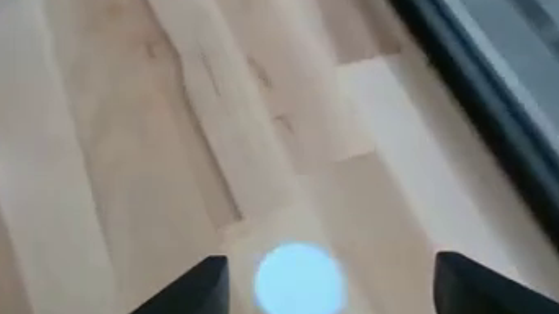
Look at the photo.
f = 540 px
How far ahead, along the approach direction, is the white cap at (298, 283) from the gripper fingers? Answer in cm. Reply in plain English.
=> The forward distance from the fingertips along the tool axis to the white cap at (298, 283) is 4.1 centimetres.
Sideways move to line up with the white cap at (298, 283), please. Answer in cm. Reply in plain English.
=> The side-to-side move that centers the gripper on the white cap at (298, 283) is 0.9 centimetres left.
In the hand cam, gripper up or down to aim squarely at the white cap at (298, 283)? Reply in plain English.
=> From the wrist cam's viewpoint, getting the tool on the white cap at (298, 283) means going down.
